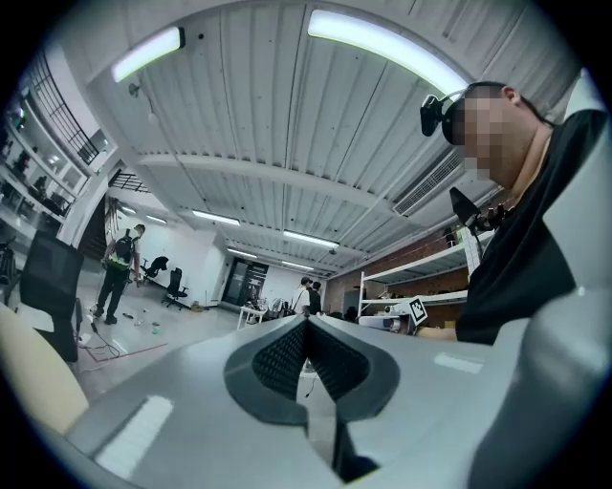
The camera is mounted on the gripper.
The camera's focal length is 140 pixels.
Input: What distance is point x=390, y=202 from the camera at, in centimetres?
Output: 204.5 centimetres
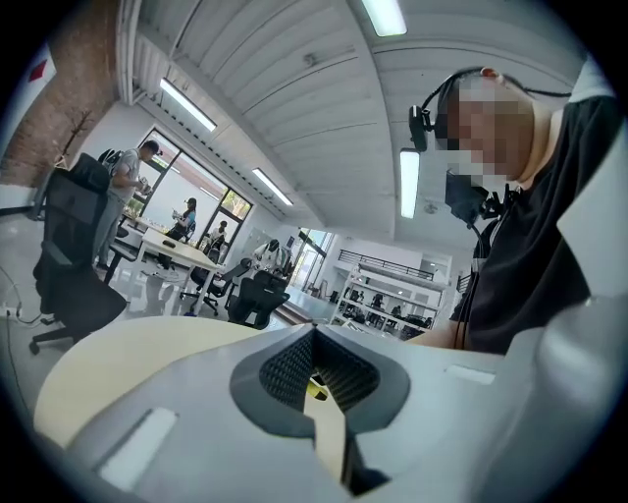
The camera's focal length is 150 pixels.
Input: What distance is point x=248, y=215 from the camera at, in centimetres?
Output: 443.2 centimetres
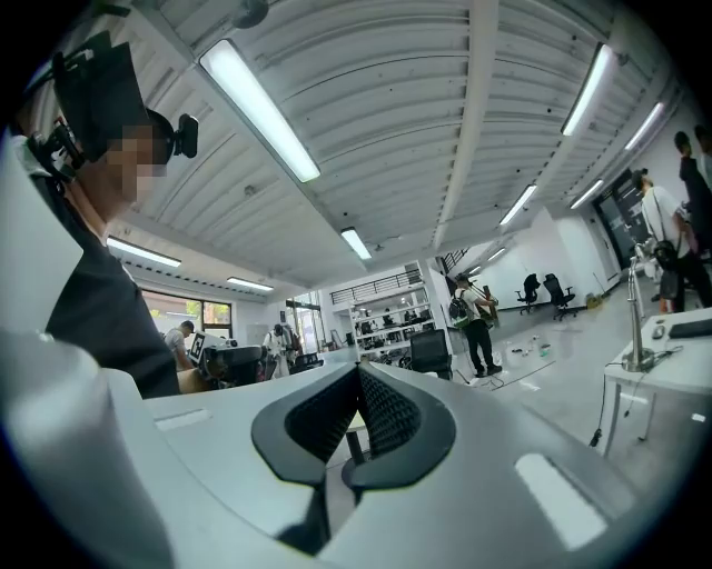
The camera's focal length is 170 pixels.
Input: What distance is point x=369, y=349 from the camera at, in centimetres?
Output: 406.7 centimetres
